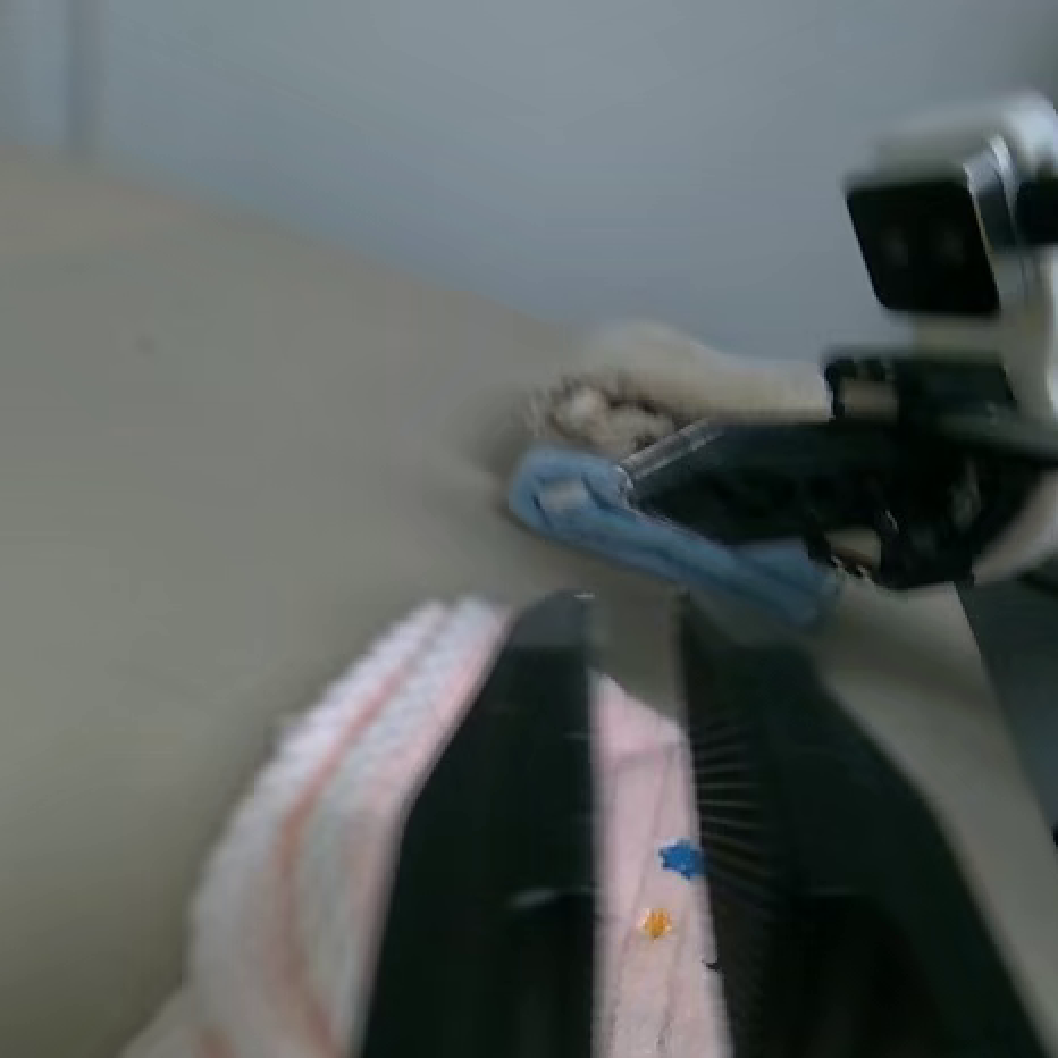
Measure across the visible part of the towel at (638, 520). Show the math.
Physical span ≈ 15.4 cm
Opposite edges: (514, 475), (836, 592)
Span in pixels = √((836 - 514)² + (592 - 475)²) = 343 px
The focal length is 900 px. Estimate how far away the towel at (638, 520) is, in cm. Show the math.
Depth = focal length · physical span / span in pixels = 900 · 15.4 / 343 = 40.4 cm
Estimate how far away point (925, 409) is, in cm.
22.1
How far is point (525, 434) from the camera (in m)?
0.492
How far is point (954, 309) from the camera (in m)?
0.226
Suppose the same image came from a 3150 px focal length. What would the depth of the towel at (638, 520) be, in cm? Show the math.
Depth = focal length · physical span / span in pixels = 3150 · 15.4 / 343 = 141.4 cm
